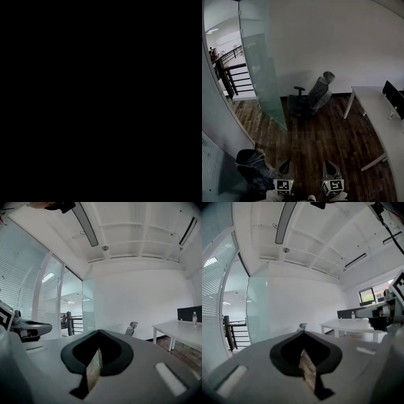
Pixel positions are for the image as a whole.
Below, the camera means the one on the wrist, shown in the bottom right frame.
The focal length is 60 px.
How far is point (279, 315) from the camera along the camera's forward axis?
1.60 metres

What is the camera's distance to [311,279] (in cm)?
232.2

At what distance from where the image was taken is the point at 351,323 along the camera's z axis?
0.90 metres

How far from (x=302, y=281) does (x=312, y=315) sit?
126.7 centimetres

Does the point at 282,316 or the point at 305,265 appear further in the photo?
the point at 305,265

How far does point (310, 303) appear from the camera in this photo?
82.49 inches

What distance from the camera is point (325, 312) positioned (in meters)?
2.31

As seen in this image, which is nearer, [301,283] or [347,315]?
[347,315]

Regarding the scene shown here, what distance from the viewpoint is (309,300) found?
2.10 meters

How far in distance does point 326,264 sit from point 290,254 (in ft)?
6.01

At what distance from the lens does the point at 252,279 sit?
1.15 meters

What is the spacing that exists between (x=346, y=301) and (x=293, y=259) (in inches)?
147.06

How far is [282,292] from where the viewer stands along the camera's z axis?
1.76 m

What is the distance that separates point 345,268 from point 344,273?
1.18 meters

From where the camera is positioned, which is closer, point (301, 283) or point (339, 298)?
point (301, 283)

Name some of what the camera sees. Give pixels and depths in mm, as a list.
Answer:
- door (257, 308): 1226 mm

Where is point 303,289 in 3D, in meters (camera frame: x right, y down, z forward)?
(0.009, -0.470, 2.067)

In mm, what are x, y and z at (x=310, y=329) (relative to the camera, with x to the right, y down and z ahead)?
(251, 904, 1911)
